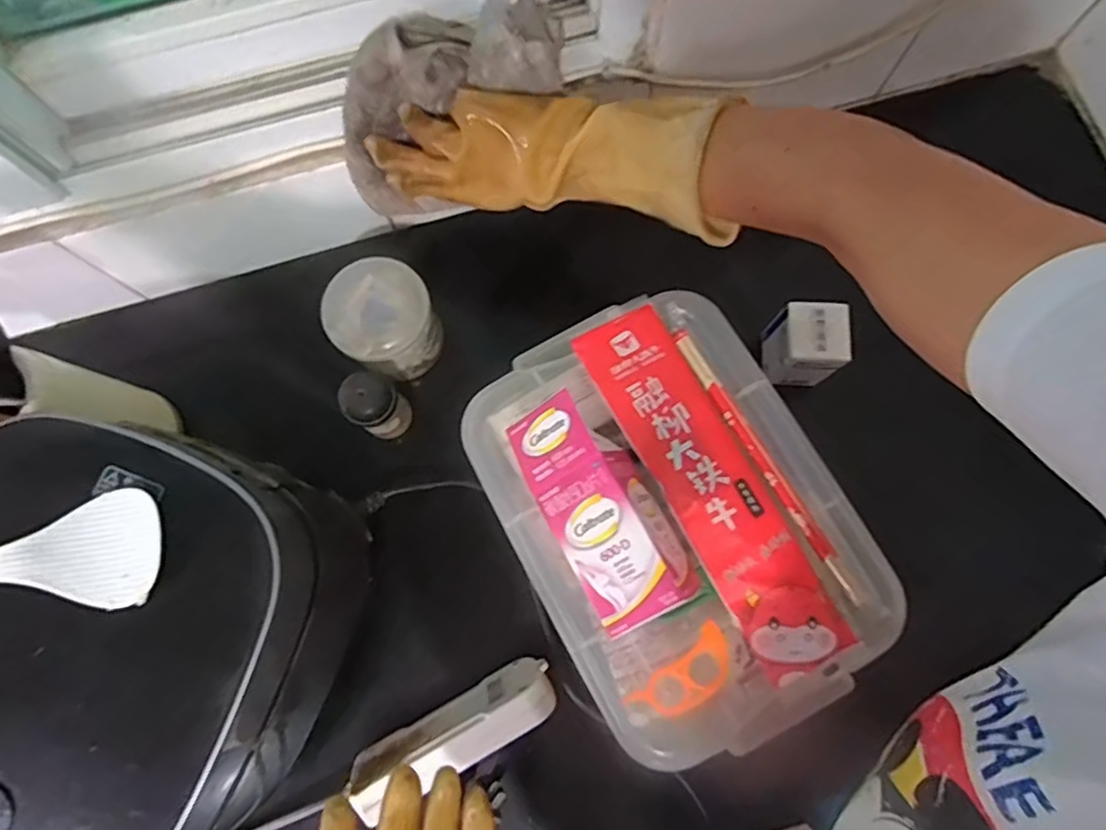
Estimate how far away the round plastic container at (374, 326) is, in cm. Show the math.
Edge pixels: (390, 257), (390, 376)
Real size ≈ 10.7 cm
Apparent size = 376 − 257 = 119 px
Focal length ≈ 650 px
Distance = focal length × real size ÷ apparent size = 650 × 10.7 ÷ 119 = 58.4 cm
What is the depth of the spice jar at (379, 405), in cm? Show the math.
Edge pixels: (340, 383), (410, 426)
Real size ≈ 7.2 cm
Apparent size = √((410 − 340)² + (426 − 383)²) = 82 px
Distance = focal length × real size ÷ apparent size = 650 × 7.2 ÷ 82 = 57.1 cm
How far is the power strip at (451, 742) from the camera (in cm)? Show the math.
Edge pixels: (348, 800), (550, 679)
Real size ≈ 18.7 cm
Apparent size = √((550 − 348)² + (800 − 679)²) = 235 px
Distance = focal length × real size ÷ apparent size = 650 × 18.7 ÷ 235 = 51.7 cm
